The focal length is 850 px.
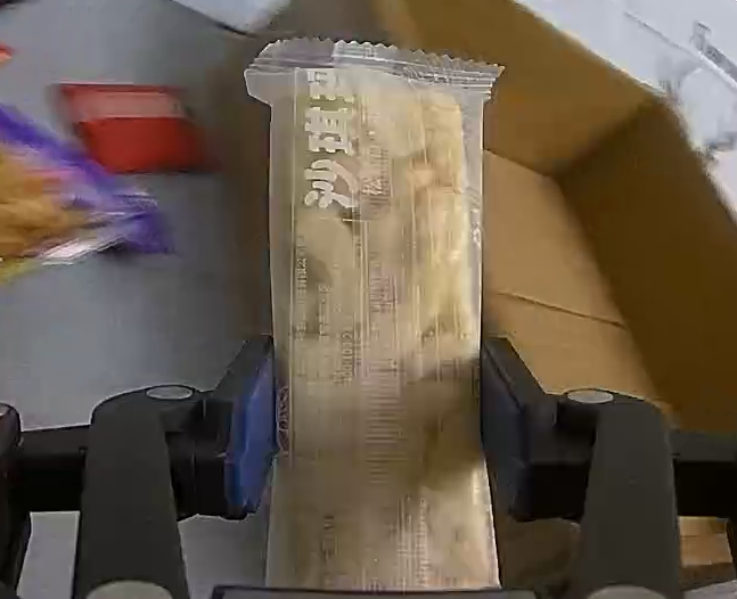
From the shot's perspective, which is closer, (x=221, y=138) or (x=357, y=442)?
(x=357, y=442)

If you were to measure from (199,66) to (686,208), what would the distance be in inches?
12.81

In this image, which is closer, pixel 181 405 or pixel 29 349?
pixel 181 405

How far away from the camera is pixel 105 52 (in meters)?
0.420

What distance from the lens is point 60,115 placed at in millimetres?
376

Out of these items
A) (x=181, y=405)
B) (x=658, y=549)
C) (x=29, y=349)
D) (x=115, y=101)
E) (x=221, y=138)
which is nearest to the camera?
(x=658, y=549)

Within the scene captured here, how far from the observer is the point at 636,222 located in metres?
0.563

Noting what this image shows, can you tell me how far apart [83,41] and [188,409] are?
0.367 m

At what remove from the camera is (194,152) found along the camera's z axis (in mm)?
422

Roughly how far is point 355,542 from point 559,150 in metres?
0.497

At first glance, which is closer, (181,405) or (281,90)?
(181,405)

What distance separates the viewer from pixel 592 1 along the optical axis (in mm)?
750

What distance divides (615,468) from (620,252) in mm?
508

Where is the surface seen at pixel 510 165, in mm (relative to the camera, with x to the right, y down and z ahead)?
(101, -94, 590)

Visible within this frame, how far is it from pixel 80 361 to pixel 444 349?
20.9cm

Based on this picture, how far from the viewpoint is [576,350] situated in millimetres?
503

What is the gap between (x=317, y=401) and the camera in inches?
5.47

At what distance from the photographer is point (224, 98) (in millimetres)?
459

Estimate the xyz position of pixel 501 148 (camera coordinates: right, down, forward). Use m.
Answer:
(0.093, -0.104, 0.580)

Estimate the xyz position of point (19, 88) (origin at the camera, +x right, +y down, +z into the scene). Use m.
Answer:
(-0.164, -0.094, 0.366)

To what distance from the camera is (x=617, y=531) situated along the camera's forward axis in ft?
0.244

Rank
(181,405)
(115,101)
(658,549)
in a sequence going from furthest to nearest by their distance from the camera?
(115,101), (181,405), (658,549)

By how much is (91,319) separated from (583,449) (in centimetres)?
26.3
